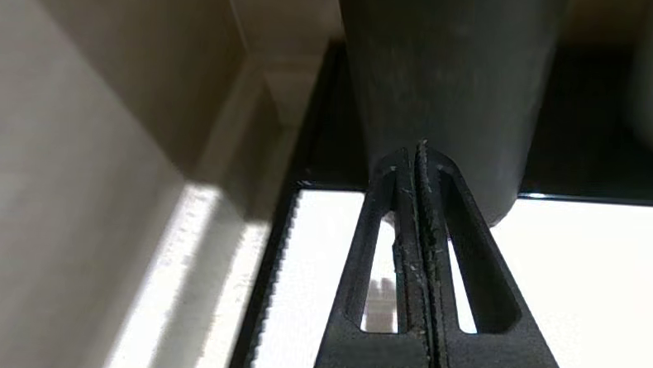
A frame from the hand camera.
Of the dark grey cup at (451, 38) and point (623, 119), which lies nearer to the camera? The dark grey cup at (451, 38) sits closer.
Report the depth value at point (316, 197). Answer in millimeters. Its depth is about 225 millimeters.
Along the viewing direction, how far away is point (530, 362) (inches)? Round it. 3 inches.
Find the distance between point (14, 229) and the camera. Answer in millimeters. 167 millimeters.
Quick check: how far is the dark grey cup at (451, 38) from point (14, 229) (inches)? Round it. About 5 inches.
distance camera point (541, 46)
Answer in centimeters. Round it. Depth: 15 centimeters.
